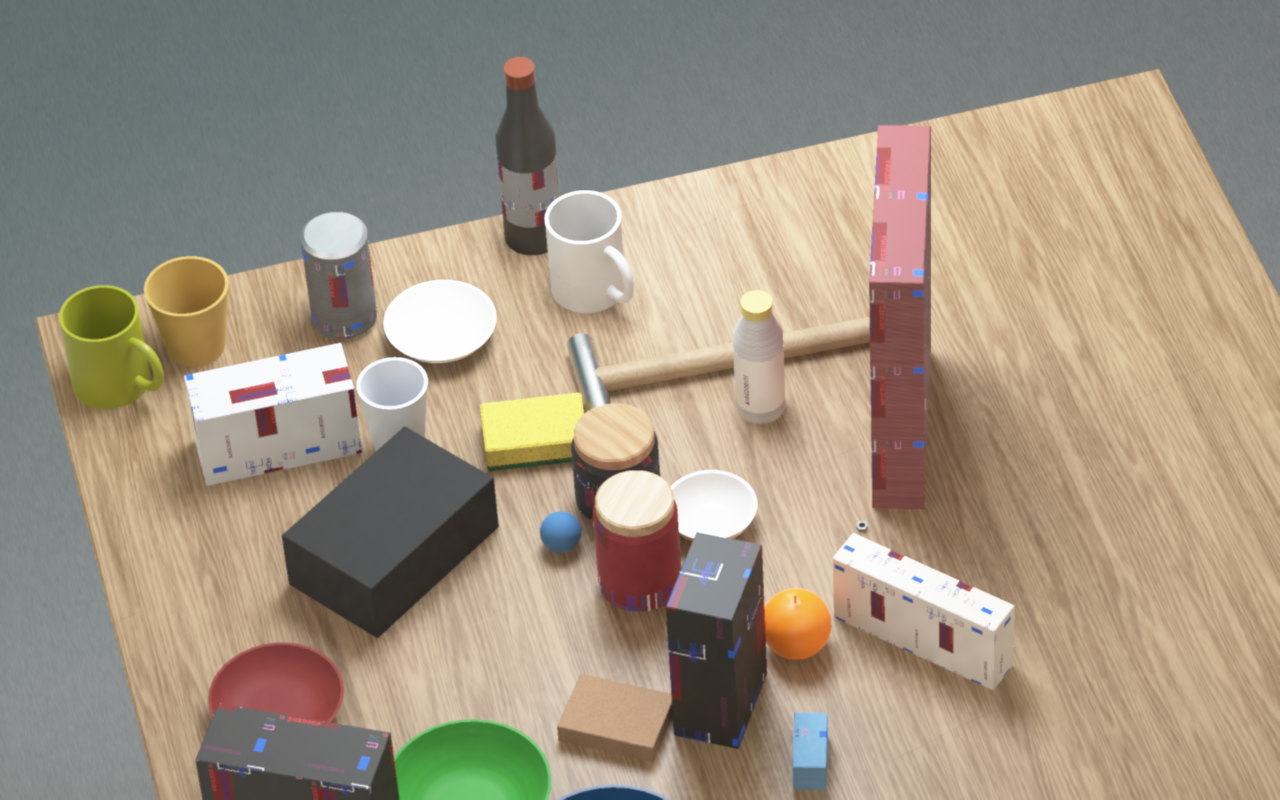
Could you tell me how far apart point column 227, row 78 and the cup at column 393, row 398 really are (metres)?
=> 1.68 meters
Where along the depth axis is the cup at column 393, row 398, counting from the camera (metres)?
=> 4.47 meters
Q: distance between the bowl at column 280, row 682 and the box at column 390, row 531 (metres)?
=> 0.18 meters
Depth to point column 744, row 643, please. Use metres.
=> 4.14 meters
